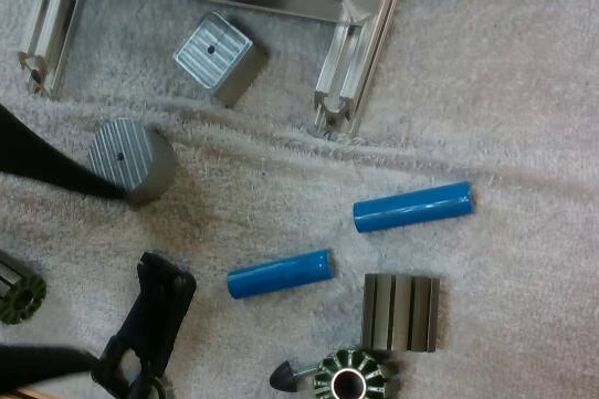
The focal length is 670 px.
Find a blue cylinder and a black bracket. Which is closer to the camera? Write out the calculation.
Blue cylinder: at (445, 201), depth ~ 36.6 cm
Black bracket: at (148, 332), depth ~ 43.3 cm
Depths: 36.6 < 43.3
Answer: blue cylinder
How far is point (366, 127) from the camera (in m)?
0.401
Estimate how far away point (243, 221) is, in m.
0.427
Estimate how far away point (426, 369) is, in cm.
37.9
